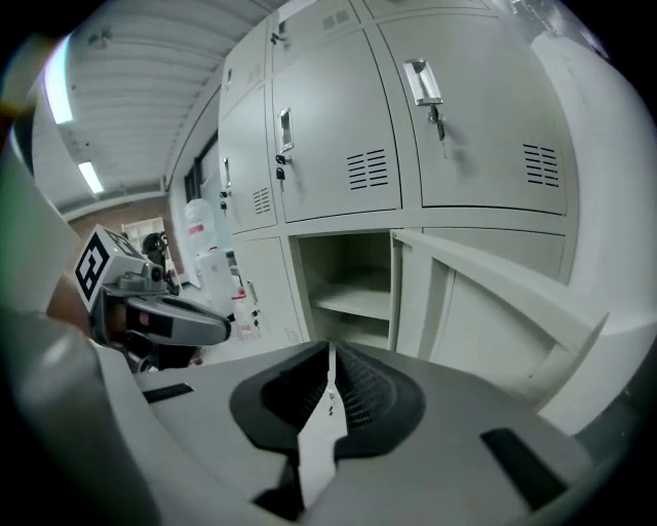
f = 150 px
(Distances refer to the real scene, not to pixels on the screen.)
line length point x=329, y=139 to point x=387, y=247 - 51.0cm
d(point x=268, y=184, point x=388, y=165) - 30.2cm
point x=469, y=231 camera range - 19.6cm
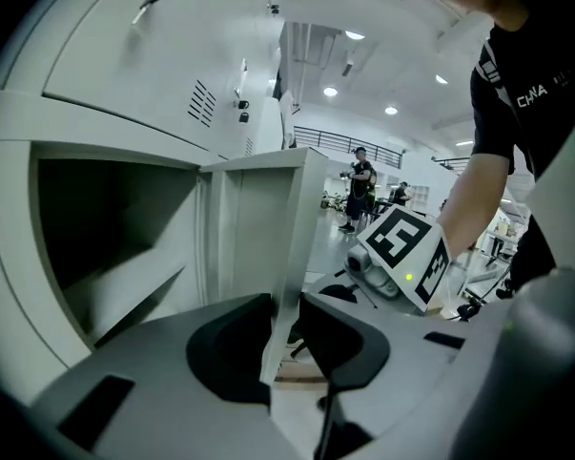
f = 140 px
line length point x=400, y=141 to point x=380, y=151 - 97.2cm
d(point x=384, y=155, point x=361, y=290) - 736.2cm
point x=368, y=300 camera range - 12.4cm
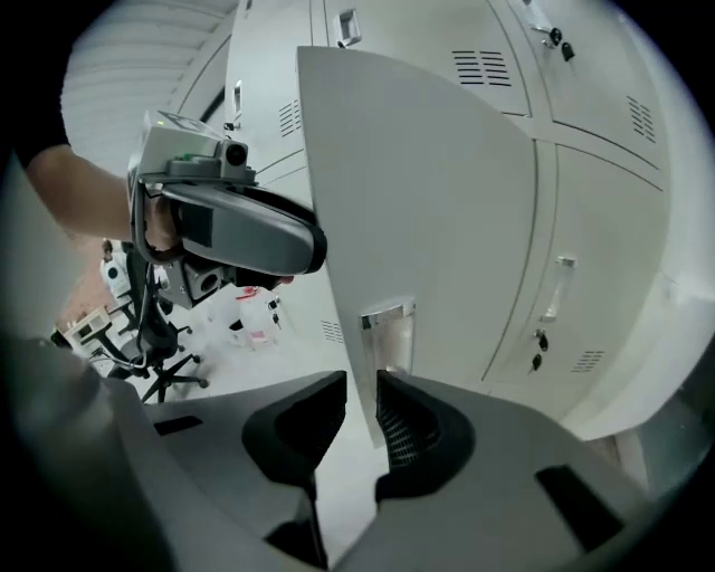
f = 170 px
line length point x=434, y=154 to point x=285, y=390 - 27.5cm
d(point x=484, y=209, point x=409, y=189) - 10.3cm
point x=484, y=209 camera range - 17.9cm
